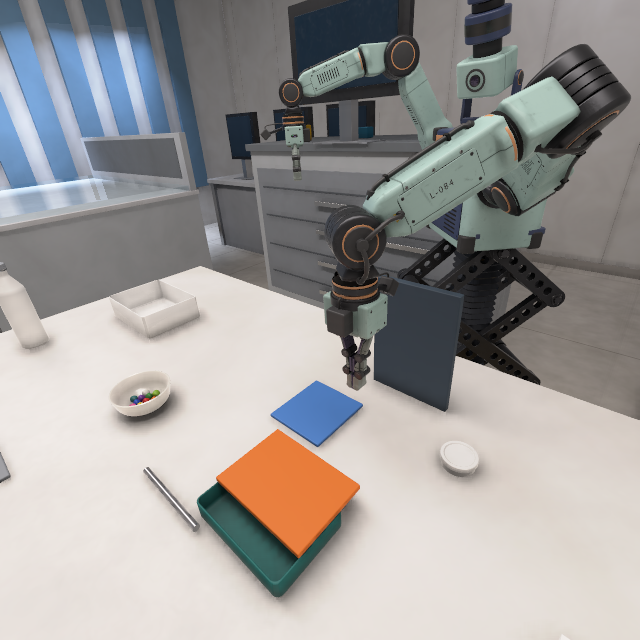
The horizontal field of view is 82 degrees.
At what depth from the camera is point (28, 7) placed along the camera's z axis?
11.317ft

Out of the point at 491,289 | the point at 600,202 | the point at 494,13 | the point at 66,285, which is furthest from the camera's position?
the point at 600,202

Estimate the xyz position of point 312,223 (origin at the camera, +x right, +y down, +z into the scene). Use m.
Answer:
(-0.046, -0.597, 2.272)

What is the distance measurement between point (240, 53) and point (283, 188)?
378.3cm

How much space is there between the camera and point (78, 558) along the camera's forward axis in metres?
0.51

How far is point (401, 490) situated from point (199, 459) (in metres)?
0.35

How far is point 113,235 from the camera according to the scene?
7.843 feet

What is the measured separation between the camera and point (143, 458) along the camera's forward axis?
26.13 inches

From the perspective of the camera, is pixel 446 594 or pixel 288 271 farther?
pixel 288 271

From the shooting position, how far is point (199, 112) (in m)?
4.91

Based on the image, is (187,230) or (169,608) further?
(187,230)

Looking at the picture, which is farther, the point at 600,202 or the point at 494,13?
the point at 600,202

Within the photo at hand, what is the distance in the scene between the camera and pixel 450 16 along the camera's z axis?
3142 millimetres

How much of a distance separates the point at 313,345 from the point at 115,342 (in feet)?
1.86

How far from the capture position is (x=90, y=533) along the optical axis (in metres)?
0.54

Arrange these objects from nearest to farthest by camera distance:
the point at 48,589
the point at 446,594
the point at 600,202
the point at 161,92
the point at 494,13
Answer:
the point at 446,594, the point at 48,589, the point at 494,13, the point at 600,202, the point at 161,92

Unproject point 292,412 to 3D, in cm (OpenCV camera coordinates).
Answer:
(-5.5, 18.5, 73.6)

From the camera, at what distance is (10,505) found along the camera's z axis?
59.4cm

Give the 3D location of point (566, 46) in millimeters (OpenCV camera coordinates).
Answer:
(1835, -2036, 2733)

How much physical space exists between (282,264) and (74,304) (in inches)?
53.47

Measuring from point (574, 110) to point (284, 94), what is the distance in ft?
2.67

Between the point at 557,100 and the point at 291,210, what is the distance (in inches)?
80.00

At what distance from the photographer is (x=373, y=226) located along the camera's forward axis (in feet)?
1.44
